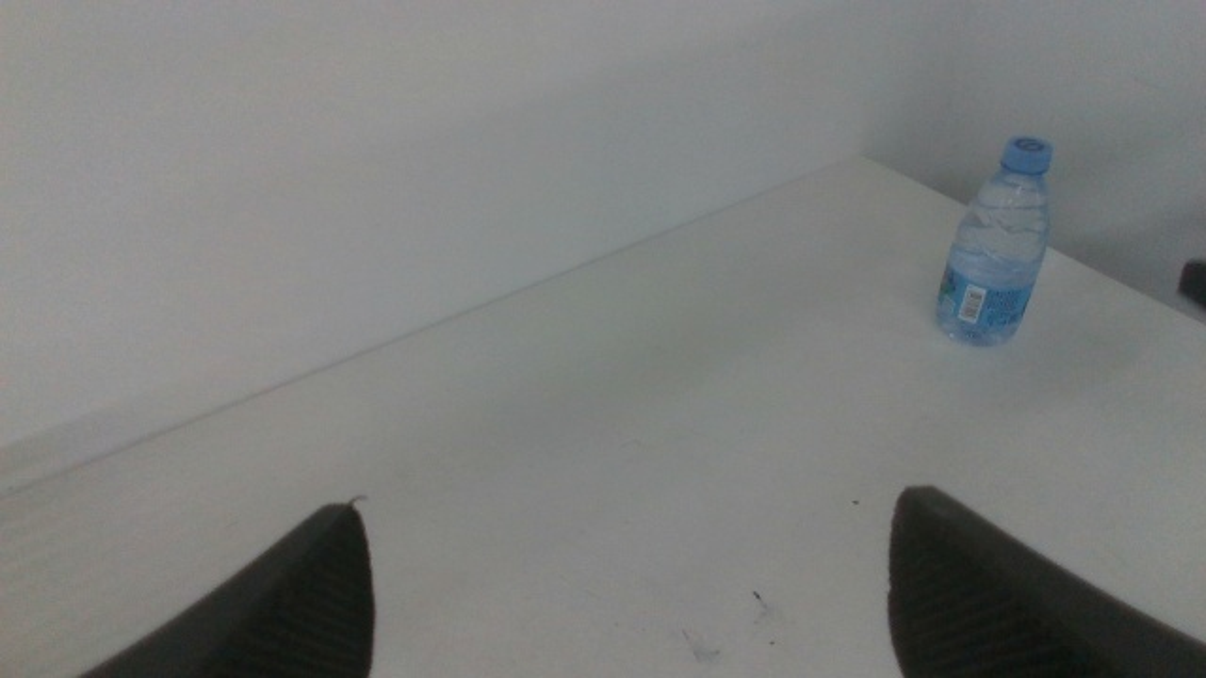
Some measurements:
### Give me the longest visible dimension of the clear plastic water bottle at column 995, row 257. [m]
0.165m

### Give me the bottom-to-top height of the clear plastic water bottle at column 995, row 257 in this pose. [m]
0.162m

